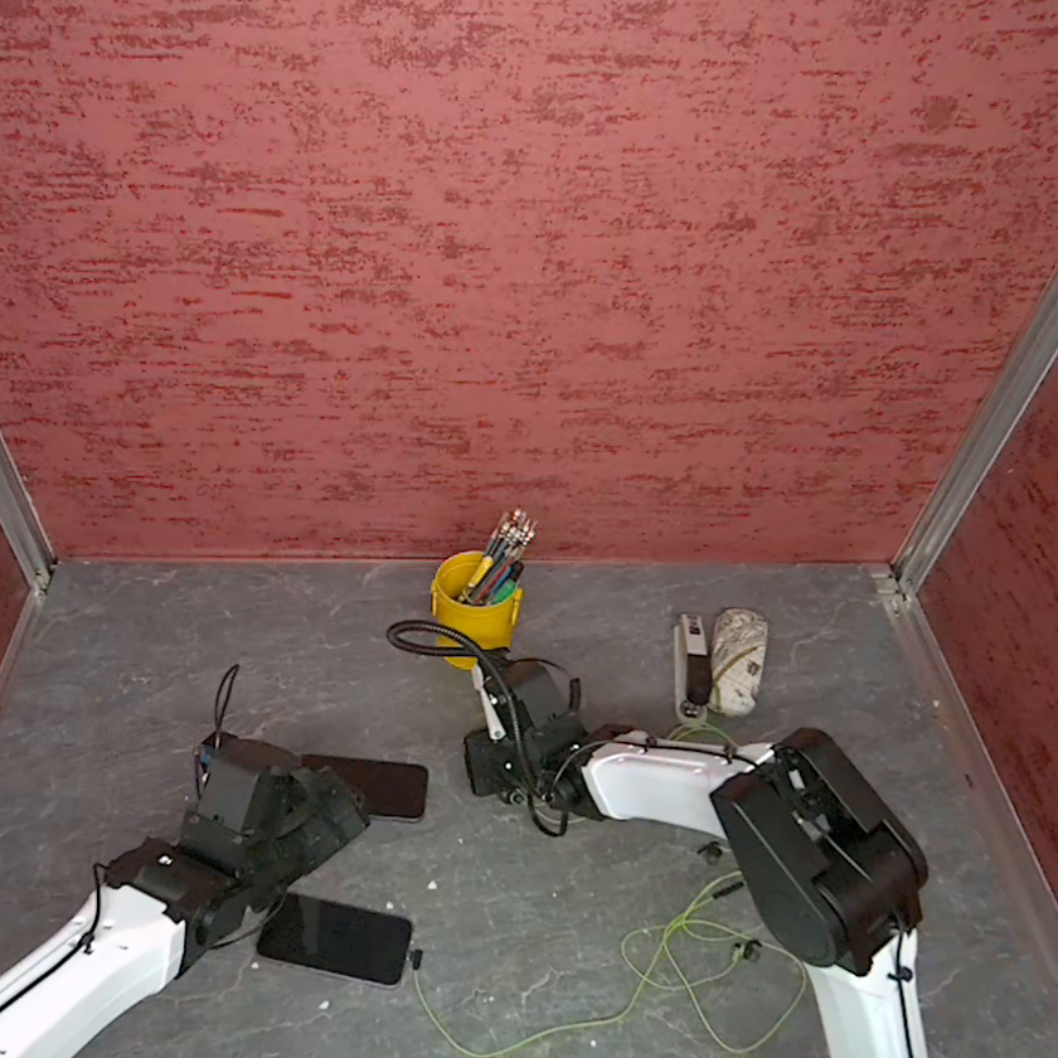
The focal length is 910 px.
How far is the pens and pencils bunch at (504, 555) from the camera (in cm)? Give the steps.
True span ≈ 11.5 cm
Edges: (485, 601), (524, 509)
Apparent span = √((524 − 485)² + (601 − 509)²) = 100 px
Depth = focal length × true span / apparent span = 910 × 11.5 / 100 = 104.7 cm
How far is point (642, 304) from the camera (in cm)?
97.4
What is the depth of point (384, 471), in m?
1.149
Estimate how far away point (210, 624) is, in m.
1.178
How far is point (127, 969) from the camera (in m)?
0.546
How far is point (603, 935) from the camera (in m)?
0.915
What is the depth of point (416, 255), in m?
0.927
